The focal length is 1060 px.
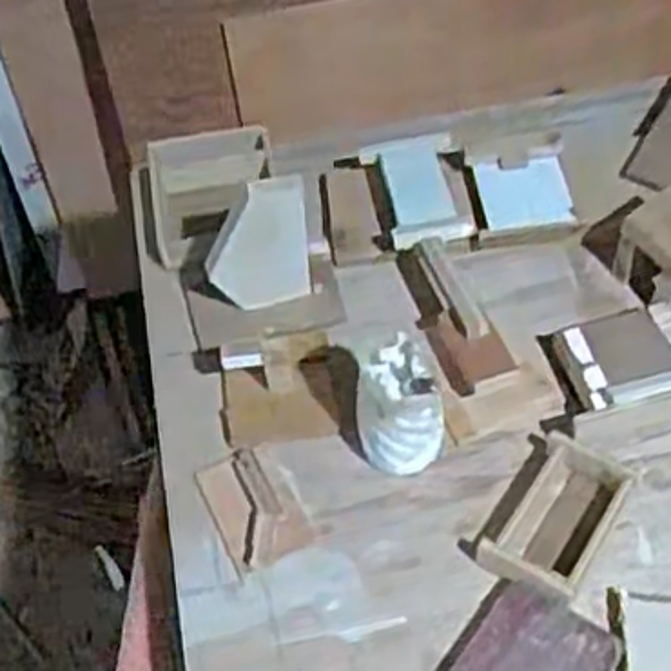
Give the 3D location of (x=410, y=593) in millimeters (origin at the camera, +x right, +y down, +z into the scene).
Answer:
(56, 191, 773)

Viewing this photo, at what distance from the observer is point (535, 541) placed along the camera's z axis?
0.782m

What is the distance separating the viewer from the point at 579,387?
33.43 inches

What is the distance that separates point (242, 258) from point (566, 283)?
0.939 ft

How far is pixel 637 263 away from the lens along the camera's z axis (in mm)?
909

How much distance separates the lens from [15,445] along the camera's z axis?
5.976ft

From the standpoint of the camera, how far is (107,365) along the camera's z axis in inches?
74.06

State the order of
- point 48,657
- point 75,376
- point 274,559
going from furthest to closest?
1. point 75,376
2. point 48,657
3. point 274,559

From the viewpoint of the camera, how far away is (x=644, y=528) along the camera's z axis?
0.779 meters

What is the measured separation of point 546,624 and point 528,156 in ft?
1.456

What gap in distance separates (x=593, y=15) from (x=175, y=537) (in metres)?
1.128

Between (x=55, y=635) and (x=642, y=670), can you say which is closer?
(x=642, y=670)

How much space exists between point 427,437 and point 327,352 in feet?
0.483

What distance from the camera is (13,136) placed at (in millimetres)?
1757

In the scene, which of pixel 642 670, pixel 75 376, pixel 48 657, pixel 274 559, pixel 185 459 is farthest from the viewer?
pixel 75 376

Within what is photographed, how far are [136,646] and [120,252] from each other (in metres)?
1.136

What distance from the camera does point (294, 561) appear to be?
79.9 cm

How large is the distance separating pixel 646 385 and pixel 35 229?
1305mm

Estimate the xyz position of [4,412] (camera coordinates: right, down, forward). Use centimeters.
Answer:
(-56.4, 13.4, 184.9)

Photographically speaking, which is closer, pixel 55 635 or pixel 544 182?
pixel 544 182

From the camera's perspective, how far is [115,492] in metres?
1.778

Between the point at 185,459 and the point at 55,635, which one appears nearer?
the point at 185,459

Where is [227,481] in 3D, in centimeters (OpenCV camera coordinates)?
(-8.6, 11.7, 84.7)
